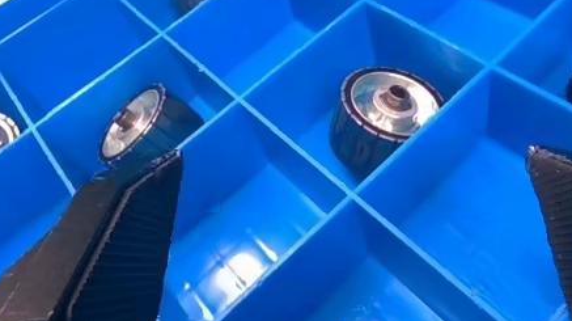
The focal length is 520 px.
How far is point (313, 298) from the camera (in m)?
0.14
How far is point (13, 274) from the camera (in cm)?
6.4
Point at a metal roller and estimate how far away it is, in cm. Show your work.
Position in the image: (386, 104)
Endpoints: (332, 149), (412, 76)
Span in pixels = √((412 − 332)² + (149 − 76)²) = 108 px
Physical span ≈ 3.7 cm
Depth = focal length × physical span ÷ span in pixels = 520 × 3.7 ÷ 108 = 17.8 cm
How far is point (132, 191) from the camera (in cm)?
7.8
